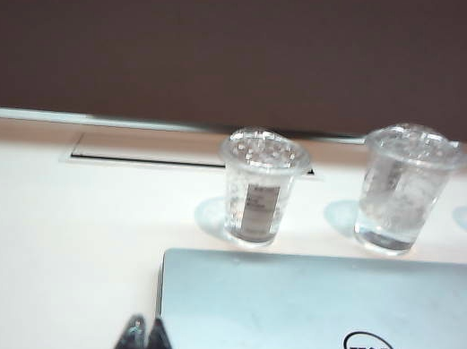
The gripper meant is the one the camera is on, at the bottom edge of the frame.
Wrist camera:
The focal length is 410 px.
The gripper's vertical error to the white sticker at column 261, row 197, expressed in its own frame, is 5.7 in down.
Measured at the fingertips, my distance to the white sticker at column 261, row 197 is 12.9 in.
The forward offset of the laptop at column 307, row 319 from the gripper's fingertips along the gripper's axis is 6.8 in.
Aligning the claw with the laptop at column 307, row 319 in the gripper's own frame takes 4.2 in right and 7.7 in down.
